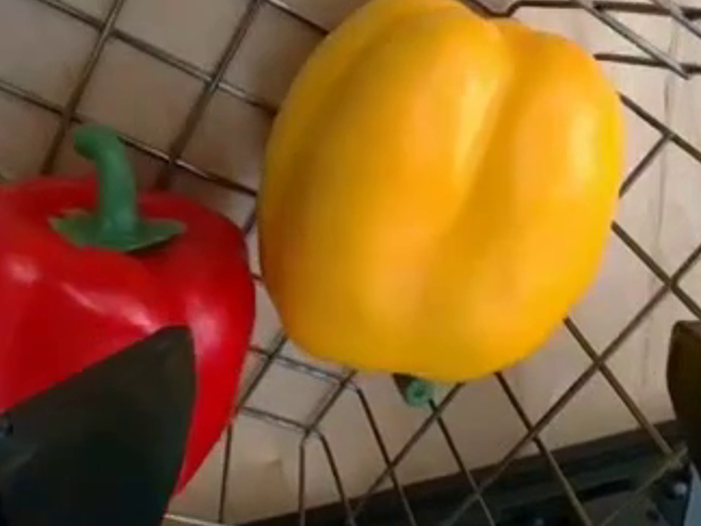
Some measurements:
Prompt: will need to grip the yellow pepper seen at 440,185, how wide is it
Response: It's about 0.074m across.

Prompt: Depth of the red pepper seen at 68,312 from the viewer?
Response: Around 0.129m.

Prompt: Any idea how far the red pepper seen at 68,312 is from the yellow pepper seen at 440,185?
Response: 0.073m

